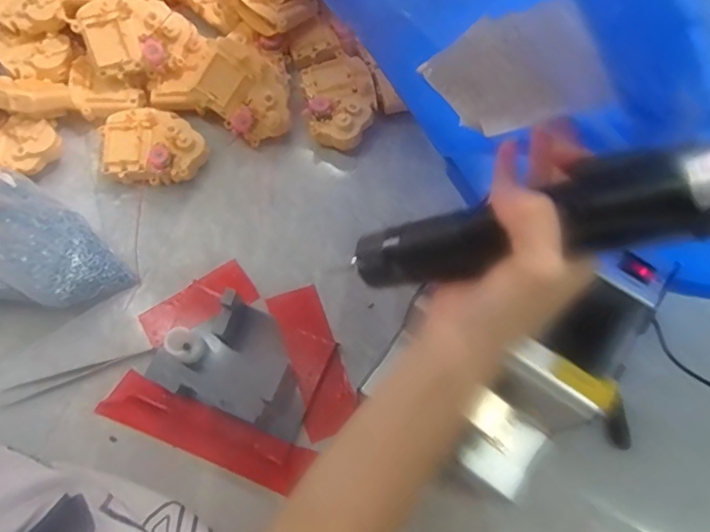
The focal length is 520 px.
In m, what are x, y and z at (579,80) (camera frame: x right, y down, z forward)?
(0.118, -0.097, 0.274)

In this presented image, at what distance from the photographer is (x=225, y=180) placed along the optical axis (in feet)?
1.691

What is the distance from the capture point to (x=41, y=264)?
43.7 cm

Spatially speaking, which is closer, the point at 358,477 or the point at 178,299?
the point at 358,477

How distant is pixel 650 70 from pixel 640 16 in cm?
2.5

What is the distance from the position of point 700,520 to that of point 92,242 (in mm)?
547

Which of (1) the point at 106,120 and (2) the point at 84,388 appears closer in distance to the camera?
(2) the point at 84,388

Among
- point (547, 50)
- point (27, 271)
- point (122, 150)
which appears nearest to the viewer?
point (547, 50)

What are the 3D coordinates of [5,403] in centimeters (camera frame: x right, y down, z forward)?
(-29.3, 11.5, 43.2)

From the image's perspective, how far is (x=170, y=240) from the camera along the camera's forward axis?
1.605 ft

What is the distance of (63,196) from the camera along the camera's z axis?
51.0 cm

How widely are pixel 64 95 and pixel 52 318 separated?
21.0cm

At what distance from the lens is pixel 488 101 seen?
335 millimetres

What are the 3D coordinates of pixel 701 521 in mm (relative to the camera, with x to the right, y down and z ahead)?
(270, 199, 408)

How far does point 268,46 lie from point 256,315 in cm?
28.3

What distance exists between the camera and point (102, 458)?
418 millimetres

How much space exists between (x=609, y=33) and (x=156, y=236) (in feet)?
1.316

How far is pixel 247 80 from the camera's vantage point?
49.1 cm

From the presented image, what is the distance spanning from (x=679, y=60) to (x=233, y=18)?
464 mm

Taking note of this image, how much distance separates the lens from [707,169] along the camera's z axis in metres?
0.207

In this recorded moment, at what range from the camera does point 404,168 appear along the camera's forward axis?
1.706 feet

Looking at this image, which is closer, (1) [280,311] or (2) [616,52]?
(2) [616,52]

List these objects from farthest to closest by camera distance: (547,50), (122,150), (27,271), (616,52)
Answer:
1. (122,150)
2. (27,271)
3. (547,50)
4. (616,52)
